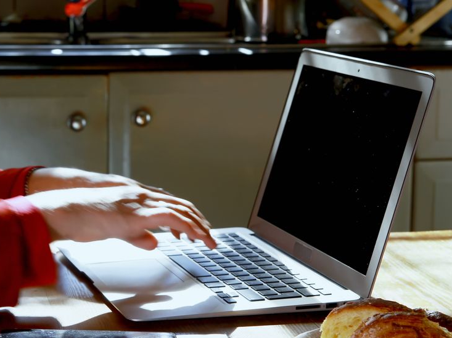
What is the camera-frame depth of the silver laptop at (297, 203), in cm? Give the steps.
Edges: (126, 319), (430, 72)
Real size parallel to the image plane ≈ 36.2 cm
Size in the image = √((430 - 126)² + (319 - 72)²) = 392 px
Focal length ≈ 1520 px
Distance = focal length × real size / size in the image = 1520 × 36.2 / 392 = 140.4 cm
